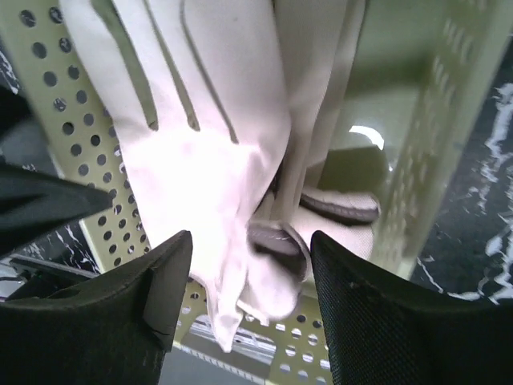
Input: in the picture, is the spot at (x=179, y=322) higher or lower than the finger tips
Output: lower
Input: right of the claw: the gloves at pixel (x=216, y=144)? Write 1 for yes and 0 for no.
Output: 0
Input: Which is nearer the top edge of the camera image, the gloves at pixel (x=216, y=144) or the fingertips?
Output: the gloves at pixel (x=216, y=144)
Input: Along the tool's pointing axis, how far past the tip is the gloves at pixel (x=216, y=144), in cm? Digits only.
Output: 6.5
